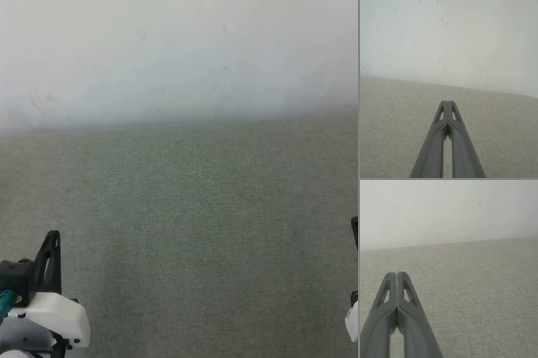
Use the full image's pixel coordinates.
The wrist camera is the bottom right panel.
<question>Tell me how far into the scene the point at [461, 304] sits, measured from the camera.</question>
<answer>roughly 28.2 centimeters</answer>
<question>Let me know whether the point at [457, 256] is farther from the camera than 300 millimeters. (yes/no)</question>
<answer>yes</answer>
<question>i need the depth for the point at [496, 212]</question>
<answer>roughly 57.5 centimeters</answer>
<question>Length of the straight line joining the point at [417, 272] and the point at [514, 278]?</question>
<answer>roughly 15.8 centimeters</answer>
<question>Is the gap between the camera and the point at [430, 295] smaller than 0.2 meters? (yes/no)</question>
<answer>no</answer>
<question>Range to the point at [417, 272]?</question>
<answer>roughly 33.2 centimeters</answer>
